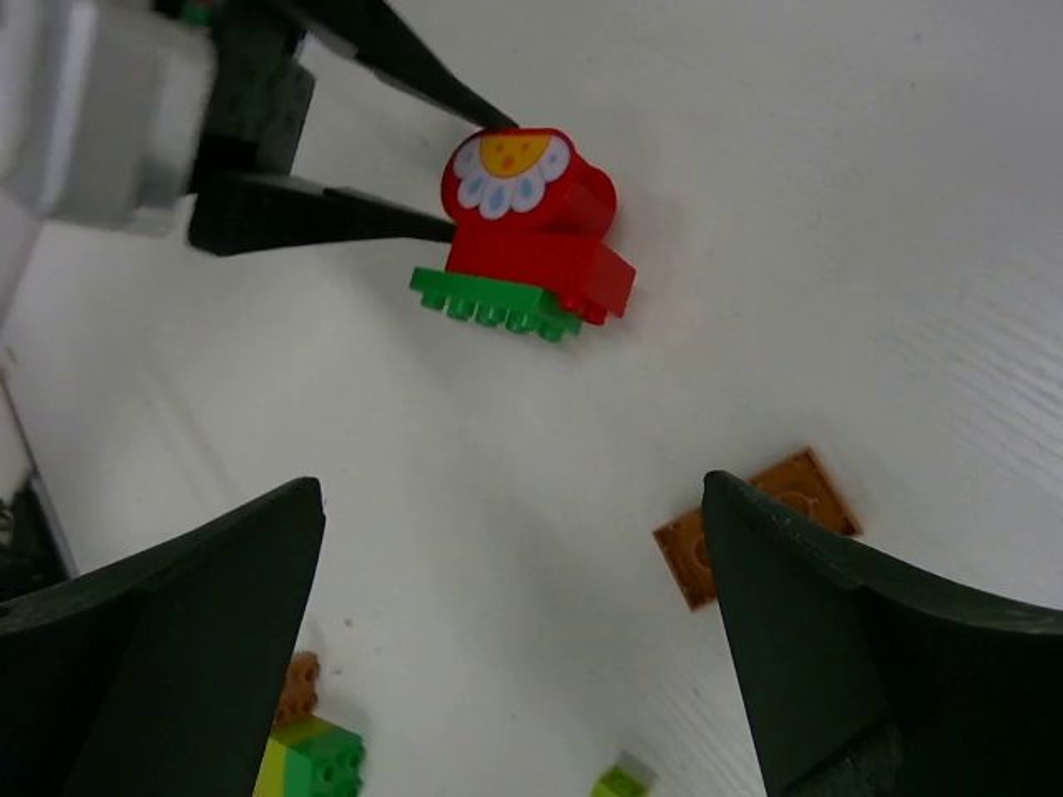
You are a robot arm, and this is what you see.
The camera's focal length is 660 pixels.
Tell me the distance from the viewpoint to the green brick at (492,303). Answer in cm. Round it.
23 cm
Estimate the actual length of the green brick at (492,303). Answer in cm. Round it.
7 cm
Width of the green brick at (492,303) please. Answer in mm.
17 mm
